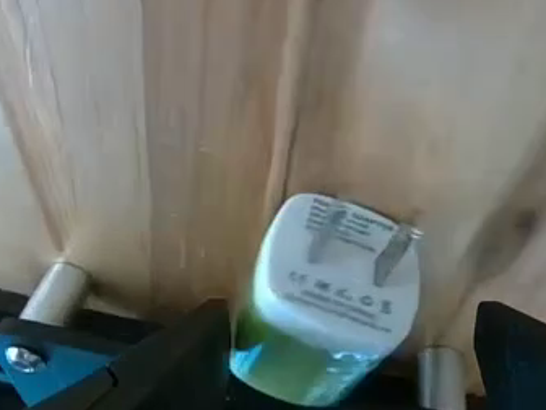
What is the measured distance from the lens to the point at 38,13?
90 mm

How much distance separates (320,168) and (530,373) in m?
0.05

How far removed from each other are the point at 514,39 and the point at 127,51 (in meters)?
0.06

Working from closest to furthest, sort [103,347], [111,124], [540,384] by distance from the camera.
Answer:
[540,384] → [111,124] → [103,347]

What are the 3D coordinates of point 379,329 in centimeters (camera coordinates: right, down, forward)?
(1.9, 2.2, 8.9)

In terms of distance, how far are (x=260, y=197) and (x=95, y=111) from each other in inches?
1.41

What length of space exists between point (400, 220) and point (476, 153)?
0.87 inches

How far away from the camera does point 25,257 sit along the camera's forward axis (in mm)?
148

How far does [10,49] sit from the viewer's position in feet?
0.32

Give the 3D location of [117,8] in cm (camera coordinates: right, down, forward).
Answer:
(-2.4, -3.1, 8.6)

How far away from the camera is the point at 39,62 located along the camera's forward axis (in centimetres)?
9.7

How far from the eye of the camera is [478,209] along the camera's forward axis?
99 millimetres

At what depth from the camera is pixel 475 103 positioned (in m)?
0.08

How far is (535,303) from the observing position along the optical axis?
11.6cm

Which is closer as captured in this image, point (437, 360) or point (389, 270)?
point (389, 270)

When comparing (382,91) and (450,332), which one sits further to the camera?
(450,332)

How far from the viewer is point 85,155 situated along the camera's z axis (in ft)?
0.37

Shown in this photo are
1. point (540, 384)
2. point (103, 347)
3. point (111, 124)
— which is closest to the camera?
point (540, 384)

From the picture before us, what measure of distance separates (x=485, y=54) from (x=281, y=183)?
45 mm

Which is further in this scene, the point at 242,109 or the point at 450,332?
the point at 450,332

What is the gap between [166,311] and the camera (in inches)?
6.06

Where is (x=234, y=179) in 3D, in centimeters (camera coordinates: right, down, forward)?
(-0.8, -0.5, 10.8)
